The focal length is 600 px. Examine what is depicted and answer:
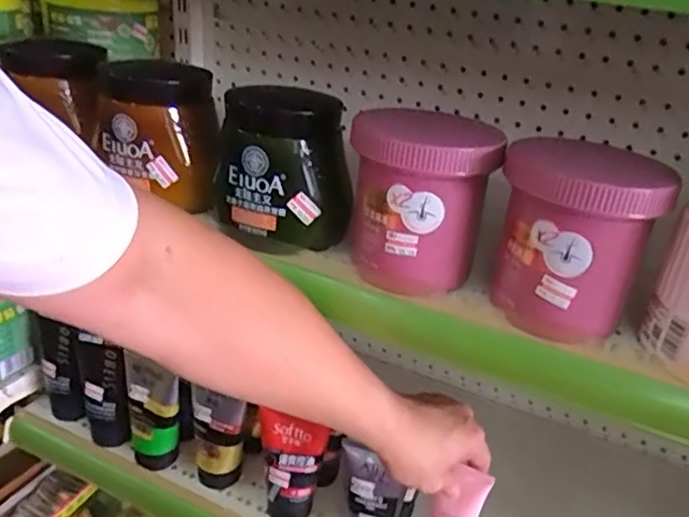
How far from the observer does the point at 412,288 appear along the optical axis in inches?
17.24

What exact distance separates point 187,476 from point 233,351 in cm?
38.2

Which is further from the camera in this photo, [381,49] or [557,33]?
[381,49]

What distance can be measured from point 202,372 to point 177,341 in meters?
0.031

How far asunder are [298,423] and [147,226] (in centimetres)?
33.3

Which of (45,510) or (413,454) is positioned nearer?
(413,454)

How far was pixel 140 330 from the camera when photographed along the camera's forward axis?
1.108ft

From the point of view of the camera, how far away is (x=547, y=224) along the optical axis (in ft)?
1.213

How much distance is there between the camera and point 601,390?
36.5 cm

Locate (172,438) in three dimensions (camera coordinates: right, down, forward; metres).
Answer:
(-0.189, 0.198, 0.672)

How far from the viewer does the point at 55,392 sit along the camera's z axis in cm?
71.7

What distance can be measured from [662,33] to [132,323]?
0.538 meters

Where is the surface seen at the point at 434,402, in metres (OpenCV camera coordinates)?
(0.075, 0.118, 0.487)

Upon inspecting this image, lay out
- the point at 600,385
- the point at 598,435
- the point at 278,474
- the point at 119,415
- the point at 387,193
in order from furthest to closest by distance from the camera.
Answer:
the point at 598,435, the point at 119,415, the point at 278,474, the point at 387,193, the point at 600,385

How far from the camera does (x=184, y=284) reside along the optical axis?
1.096 ft

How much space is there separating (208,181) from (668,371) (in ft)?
1.270

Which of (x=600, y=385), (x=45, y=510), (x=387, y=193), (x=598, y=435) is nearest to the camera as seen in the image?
(x=600, y=385)

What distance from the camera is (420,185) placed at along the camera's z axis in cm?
39.8

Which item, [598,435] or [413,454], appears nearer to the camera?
[413,454]

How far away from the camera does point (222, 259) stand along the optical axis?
0.343 metres

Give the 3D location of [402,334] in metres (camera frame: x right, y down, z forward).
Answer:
(0.041, 0.054, 0.420)

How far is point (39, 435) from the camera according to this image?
28.65 inches

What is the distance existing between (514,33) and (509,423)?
50.9cm
